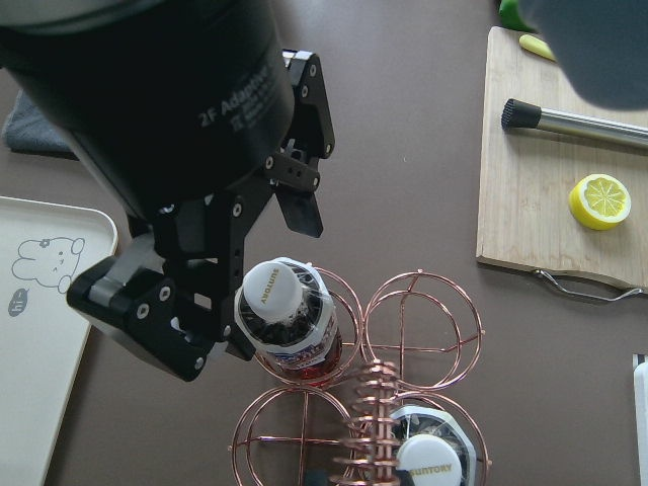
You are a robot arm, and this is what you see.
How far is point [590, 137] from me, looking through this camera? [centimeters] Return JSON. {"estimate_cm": 54.5}
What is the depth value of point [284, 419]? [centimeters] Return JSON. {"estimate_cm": 43.5}
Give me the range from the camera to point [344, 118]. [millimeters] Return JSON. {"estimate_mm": 562}
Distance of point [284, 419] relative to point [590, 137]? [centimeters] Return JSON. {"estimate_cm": 46.2}
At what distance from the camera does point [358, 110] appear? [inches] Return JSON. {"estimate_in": 22.4}
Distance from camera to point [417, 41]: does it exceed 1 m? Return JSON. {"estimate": false}
